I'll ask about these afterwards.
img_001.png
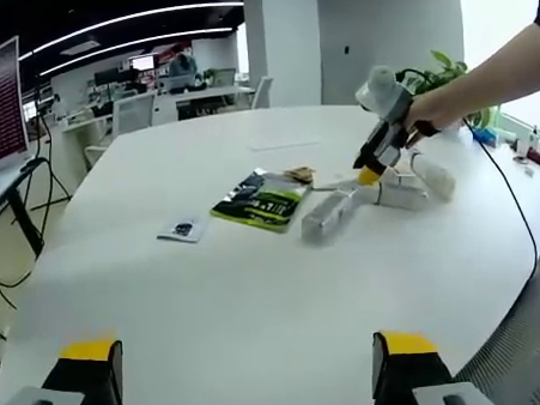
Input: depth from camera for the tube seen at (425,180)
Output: 44.0 centimeters
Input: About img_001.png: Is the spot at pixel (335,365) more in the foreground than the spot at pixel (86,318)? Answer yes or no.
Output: Yes
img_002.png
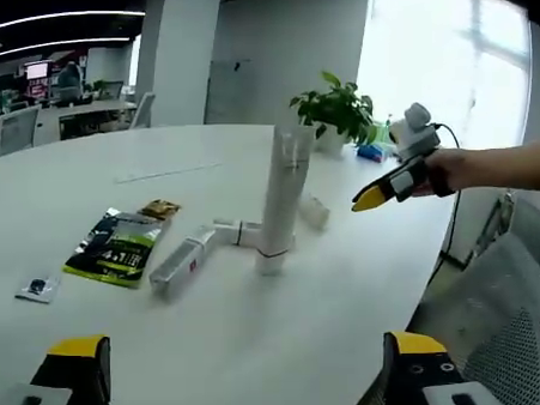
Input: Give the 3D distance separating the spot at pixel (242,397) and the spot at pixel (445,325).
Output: 169.4 centimeters
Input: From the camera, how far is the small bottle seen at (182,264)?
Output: 26.9 centimeters
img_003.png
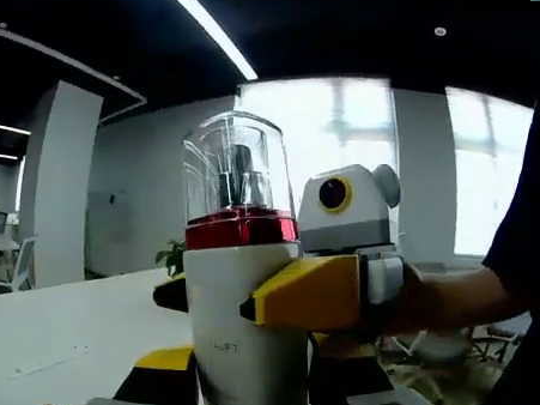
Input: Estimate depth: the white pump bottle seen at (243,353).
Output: 7.4 centimeters
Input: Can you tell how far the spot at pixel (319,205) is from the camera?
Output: 19.3 centimeters
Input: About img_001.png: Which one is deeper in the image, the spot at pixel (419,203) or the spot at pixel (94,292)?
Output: The spot at pixel (419,203)
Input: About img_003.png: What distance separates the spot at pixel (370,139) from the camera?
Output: 236.3 centimeters
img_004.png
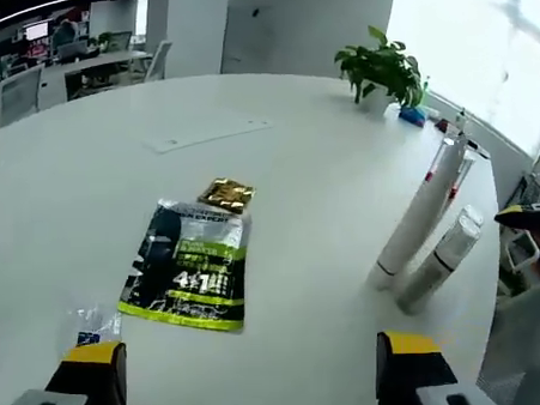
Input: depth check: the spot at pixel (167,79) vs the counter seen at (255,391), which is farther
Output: The spot at pixel (167,79)
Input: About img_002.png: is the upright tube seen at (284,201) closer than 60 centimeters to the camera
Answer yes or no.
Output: Yes
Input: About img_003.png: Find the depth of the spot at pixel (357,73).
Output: 240.5 centimeters
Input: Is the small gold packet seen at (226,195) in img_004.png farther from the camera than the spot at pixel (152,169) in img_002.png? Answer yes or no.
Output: No
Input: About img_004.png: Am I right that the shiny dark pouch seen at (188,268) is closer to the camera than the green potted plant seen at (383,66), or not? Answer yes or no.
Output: Yes
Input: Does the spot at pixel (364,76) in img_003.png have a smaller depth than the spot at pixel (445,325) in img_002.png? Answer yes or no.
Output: No
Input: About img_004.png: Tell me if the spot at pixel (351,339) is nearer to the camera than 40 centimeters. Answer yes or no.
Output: Yes
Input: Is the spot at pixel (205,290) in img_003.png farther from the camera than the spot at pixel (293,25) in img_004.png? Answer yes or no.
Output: No
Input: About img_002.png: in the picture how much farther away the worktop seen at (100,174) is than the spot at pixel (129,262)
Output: 23.7 centimeters
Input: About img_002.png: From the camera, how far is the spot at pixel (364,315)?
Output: 27.7 centimeters
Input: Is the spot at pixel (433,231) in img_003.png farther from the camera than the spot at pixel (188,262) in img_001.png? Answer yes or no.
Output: Yes
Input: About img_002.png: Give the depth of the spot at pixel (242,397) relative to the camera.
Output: 16.6 centimeters
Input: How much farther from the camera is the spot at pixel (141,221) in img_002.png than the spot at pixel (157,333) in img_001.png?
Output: 17.4 centimeters
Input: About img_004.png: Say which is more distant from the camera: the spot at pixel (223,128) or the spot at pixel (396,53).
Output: The spot at pixel (396,53)
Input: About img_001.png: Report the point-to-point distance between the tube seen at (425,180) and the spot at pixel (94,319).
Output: 57.6 centimeters
